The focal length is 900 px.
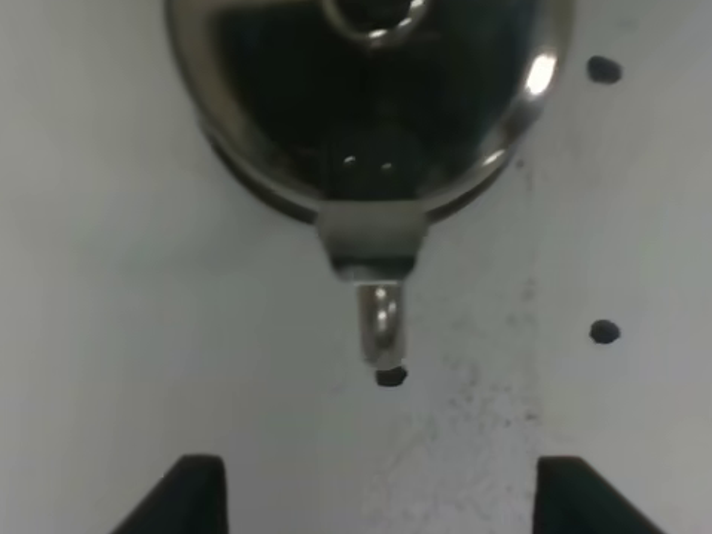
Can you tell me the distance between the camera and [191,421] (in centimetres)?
27.1

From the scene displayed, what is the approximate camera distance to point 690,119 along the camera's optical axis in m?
0.26

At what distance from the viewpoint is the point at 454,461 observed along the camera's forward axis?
271mm

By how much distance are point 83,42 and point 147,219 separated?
54 mm

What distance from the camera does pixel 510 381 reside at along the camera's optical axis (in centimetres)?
26.8

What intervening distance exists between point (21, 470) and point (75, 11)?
5.37 inches

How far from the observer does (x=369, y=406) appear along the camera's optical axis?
270 millimetres

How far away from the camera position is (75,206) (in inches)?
10.42

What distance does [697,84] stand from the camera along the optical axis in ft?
0.86

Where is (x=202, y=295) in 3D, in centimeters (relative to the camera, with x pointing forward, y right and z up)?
(26.7, -4.5, -0.8)

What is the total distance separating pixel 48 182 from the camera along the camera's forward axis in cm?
26.4

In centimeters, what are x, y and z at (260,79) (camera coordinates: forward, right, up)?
(16.9, -1.8, 3.5)

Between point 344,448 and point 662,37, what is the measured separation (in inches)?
5.94

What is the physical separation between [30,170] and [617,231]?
17.2 centimetres

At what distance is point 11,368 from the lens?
270 mm

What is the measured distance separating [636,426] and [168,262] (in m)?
0.15

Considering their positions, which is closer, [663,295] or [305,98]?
[305,98]

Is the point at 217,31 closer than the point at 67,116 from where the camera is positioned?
Yes

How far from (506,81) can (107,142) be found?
0.14m

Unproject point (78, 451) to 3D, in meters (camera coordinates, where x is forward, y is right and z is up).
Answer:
(0.272, -0.083, -0.055)

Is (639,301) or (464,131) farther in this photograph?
(639,301)
